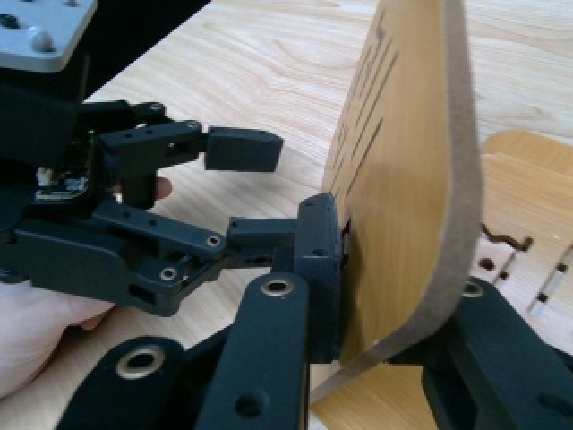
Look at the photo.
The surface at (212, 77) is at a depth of 34 centimetres.
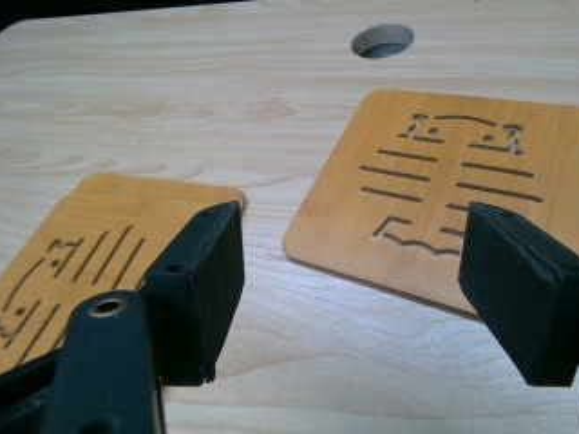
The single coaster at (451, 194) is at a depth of 20 centimetres.
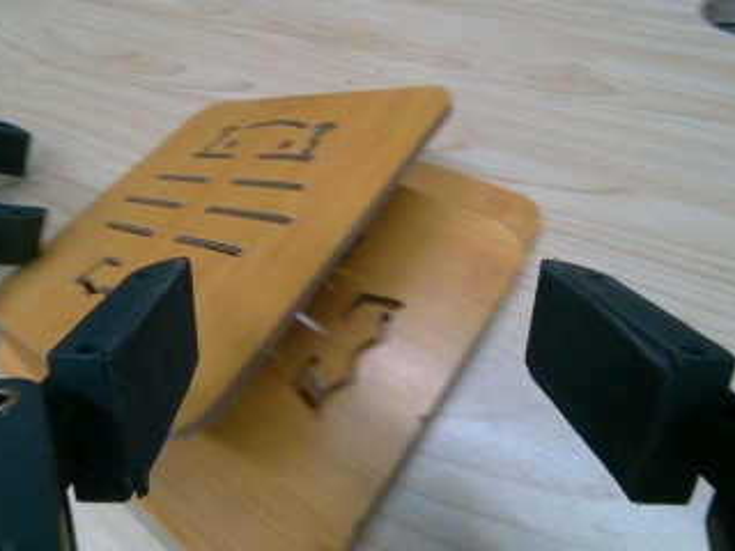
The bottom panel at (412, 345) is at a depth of 15 centimetres.
